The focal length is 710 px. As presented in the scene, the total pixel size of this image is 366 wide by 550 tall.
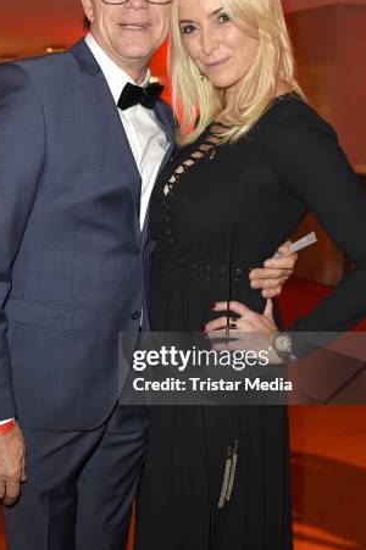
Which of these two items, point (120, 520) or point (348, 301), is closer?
point (348, 301)

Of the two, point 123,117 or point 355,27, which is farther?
point 355,27

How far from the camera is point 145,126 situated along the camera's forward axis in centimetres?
209

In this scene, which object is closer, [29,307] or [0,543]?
[29,307]

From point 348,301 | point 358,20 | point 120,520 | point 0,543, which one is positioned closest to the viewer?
point 348,301

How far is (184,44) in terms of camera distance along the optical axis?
6.78ft

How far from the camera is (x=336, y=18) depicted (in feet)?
29.0

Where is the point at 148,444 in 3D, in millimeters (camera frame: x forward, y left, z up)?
(2075, 101, -491)

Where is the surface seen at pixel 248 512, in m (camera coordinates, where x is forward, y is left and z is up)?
(1.96, -0.18, -0.65)

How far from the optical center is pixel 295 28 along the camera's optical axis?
9.61m

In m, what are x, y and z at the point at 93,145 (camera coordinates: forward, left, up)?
(1.77, 0.23, 0.33)

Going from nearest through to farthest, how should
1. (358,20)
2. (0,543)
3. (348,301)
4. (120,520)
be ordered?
(348,301) < (120,520) < (0,543) < (358,20)

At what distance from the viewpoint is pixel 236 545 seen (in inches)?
77.7

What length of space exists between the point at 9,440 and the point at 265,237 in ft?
2.73

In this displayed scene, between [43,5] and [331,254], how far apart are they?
519 cm

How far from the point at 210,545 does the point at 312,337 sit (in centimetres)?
66

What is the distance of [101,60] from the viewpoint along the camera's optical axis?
197 centimetres

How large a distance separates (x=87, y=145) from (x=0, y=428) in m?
0.73

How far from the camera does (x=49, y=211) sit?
5.73ft

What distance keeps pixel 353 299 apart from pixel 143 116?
2.72ft

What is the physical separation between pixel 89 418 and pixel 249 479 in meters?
0.47

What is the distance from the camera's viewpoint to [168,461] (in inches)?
79.6

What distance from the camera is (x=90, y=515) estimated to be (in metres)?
2.11
